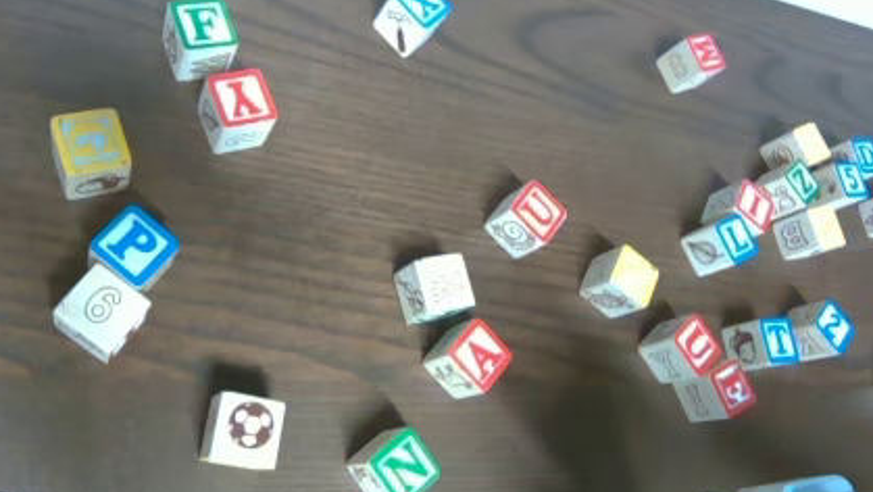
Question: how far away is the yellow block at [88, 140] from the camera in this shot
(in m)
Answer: 0.311 metres

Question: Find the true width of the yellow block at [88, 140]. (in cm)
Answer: 3.0 centimetres

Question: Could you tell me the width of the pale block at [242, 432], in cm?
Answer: 3.4 centimetres

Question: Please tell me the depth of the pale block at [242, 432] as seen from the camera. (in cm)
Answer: 30.2 centimetres

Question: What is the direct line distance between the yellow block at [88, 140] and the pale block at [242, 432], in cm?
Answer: 15.1 centimetres

